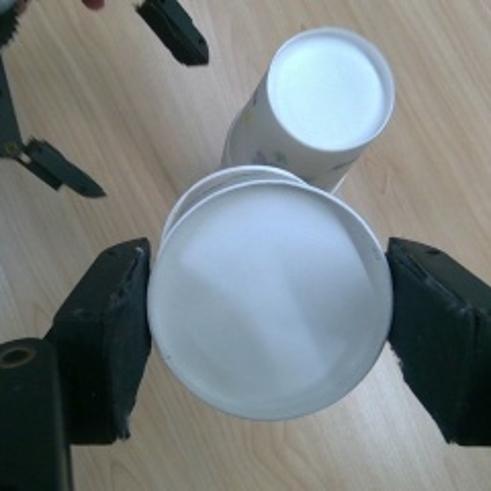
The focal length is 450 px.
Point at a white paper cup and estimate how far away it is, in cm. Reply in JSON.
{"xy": [314, 115], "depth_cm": 18.0}
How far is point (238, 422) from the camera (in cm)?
33.4
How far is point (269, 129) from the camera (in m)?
0.189
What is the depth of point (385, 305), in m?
0.092
